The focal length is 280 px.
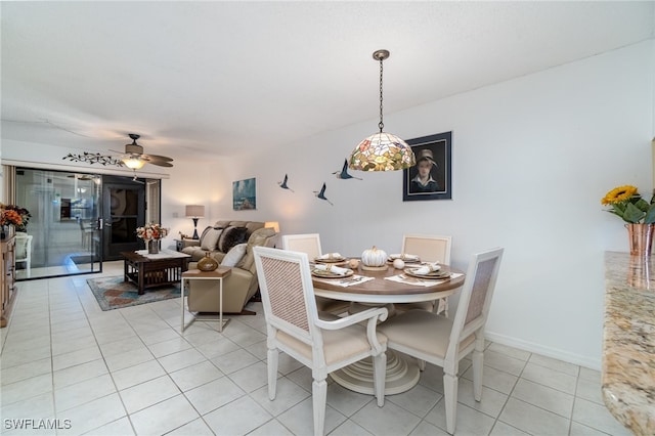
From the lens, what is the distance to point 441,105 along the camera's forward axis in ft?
9.85

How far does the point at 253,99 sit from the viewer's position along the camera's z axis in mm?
3068

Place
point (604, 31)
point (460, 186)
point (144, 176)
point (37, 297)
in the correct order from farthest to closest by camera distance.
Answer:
point (144, 176), point (37, 297), point (460, 186), point (604, 31)

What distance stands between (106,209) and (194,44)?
5.46m

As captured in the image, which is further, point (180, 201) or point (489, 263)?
point (180, 201)

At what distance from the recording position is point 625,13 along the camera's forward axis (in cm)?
174

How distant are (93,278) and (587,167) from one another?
6695 mm

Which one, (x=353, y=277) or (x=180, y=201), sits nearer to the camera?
(x=353, y=277)

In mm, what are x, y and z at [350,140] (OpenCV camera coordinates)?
(314, -1053, 3873)

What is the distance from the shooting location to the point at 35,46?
211cm

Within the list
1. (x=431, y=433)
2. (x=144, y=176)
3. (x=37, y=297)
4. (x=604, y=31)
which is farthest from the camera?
(x=144, y=176)

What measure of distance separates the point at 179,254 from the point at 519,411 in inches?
177

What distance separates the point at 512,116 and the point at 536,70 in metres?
0.38

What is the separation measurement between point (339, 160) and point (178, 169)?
450cm

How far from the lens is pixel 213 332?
2799mm

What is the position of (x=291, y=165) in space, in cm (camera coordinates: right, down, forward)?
(-62, -89, 482)

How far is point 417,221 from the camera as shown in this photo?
10.5ft

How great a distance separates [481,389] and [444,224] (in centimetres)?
157

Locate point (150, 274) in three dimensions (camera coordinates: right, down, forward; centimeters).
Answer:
(-264, 85, 425)

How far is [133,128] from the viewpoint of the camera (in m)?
4.04

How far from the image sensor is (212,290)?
10.0ft

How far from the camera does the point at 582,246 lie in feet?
7.31

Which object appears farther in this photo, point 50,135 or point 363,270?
point 50,135
